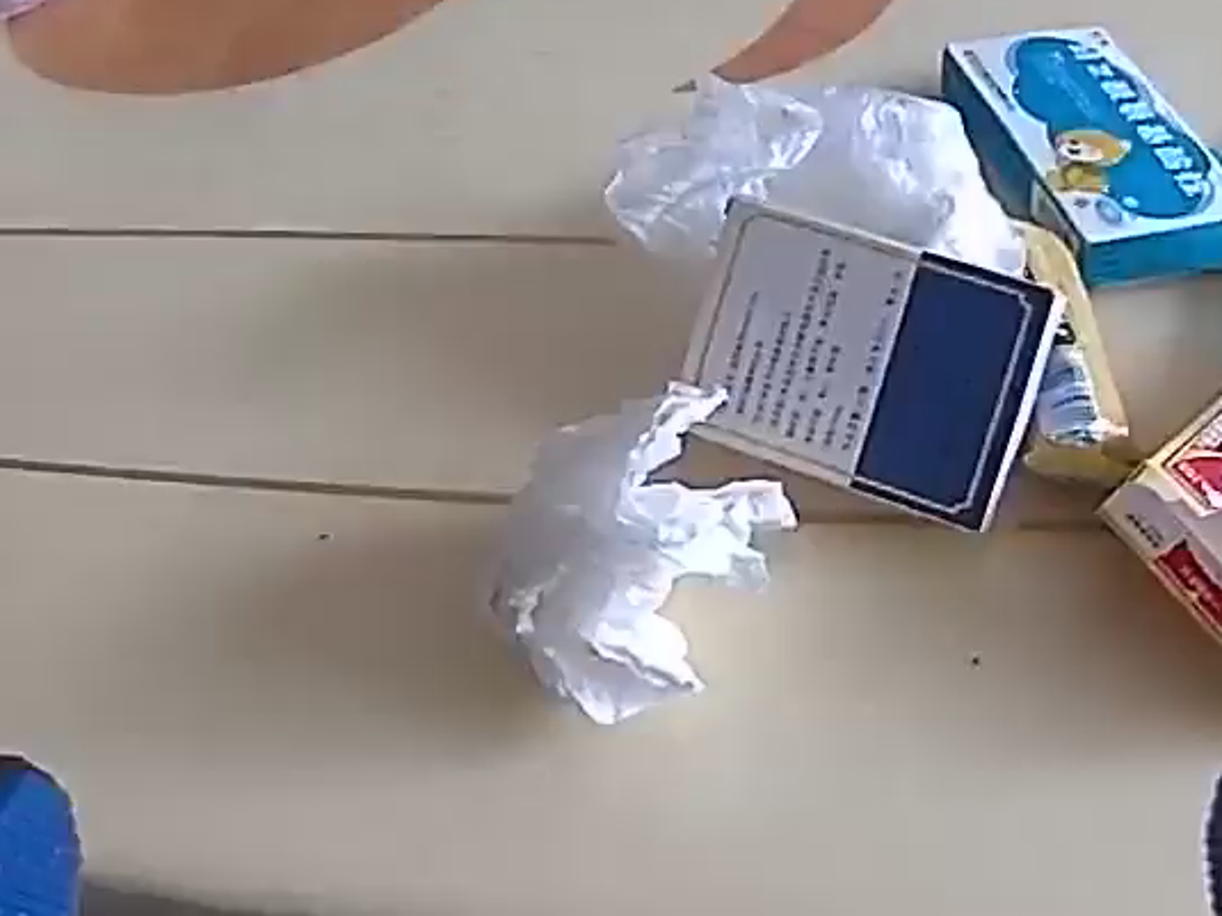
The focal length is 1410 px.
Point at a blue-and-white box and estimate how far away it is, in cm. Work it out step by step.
Location: (885, 371)
Edge pixels: (699, 315), (1032, 415)
Span in the image = √((1032 - 699)² + (415 - 315)²) = 348 px
True span ≈ 8.6 cm
Distance = focal length · true span / span in the image = 1410 · 8.6 / 348 = 34.8 cm
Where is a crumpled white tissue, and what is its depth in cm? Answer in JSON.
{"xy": [617, 565], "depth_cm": 28.3}
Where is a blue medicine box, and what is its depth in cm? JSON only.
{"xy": [1102, 154], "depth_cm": 41.1}
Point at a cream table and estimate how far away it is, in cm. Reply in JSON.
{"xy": [240, 736], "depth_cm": 31.3}
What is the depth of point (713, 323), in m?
0.352
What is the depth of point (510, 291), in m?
0.414
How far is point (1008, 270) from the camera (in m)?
0.357
